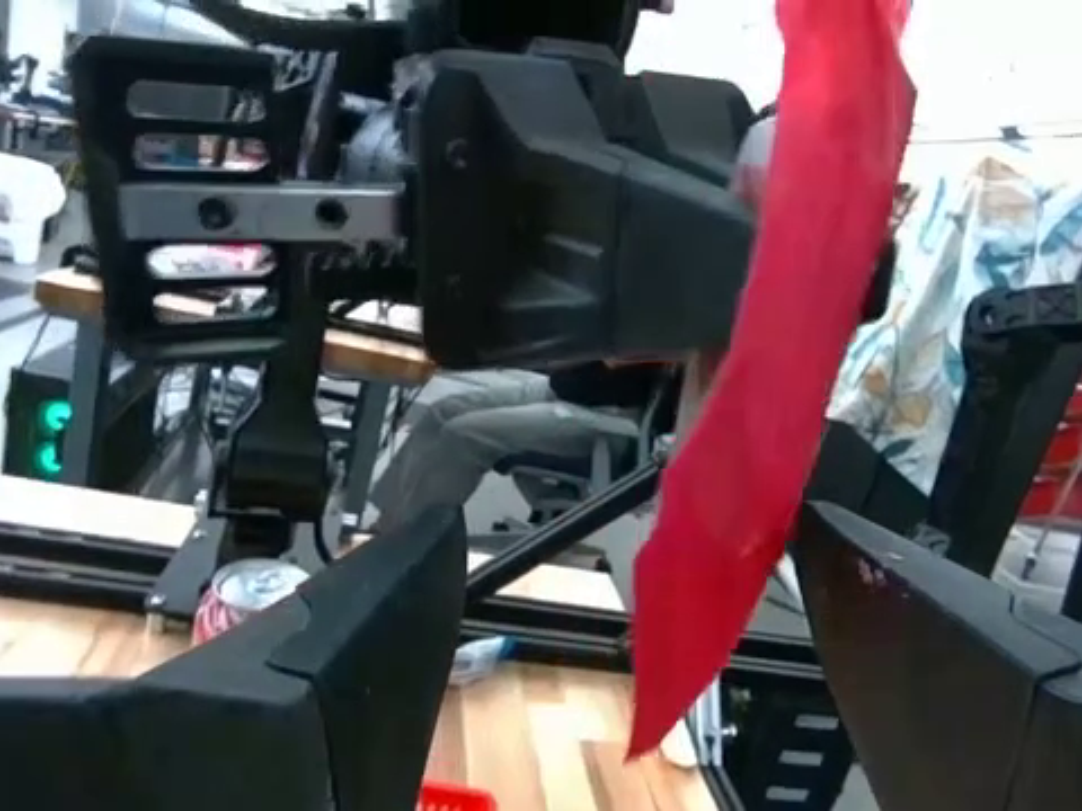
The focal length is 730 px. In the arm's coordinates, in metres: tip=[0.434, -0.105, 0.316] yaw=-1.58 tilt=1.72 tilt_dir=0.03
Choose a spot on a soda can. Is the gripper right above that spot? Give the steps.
Soda can: pixel (255, 582)
Where the gripper would land: (639, 539)
Gap right in the image ≈ -0.153 m
Gap up in the image ≈ 0.288 m, ignoring height (the point only appears below the landing spot because of the viewpoint)
Image right, in the arm's axes = (cos(yaw), sin(yaw)) = (cos(-1.58), sin(-1.58)) = (-0.009, -1.000)
Image up, in the arm's axes = (-sin(yaw), cos(yaw)) = (1.000, -0.009)
Move = gap right · image right + gap up · image up = -0.153 · (-0.009, -1.000) + 0.288 · (1.000, -0.009) = (0.289, 0.150) m
New position = tip + move = (0.434, -0.105) + (0.289, 0.150) = (0.723, 0.045) m
Distance to move = √(0.289² + 0.150²) = 0.326 m
Lined up (within 0.02 m)? 0.326 ≥ 0.02, so no
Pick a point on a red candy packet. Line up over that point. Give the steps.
Red candy packet: pixel (735, 476)
Where the gripper would land: (639, 539)
Gap right in the image ≈ 0.008 m
Gap up in the image ≈ -0.010 m, ignoring height (the point only appears above the landing spot because of the viewpoint)
Image right, in the arm's axes = (cos(yaw), sin(yaw)) = (cos(-1.58), sin(-1.58)) = (-0.009, -1.000)
Image up, in the arm's axes = (-sin(yaw), cos(yaw)) = (1.000, -0.009)
Move = gap right · image right + gap up · image up = 0.008 · (-0.009, -1.000) + (-0.010) · (1.000, -0.009) = (-0.010, -0.008) m
New position = tip + move = (0.434, -0.105) + (-0.010, -0.008) = (0.424, -0.113) m
Distance to move = √((-0.010)² + (-0.008)²) = 0.013 m
Lined up to begin with (within 0.02 m)? 0.013 < 0.02, so yes
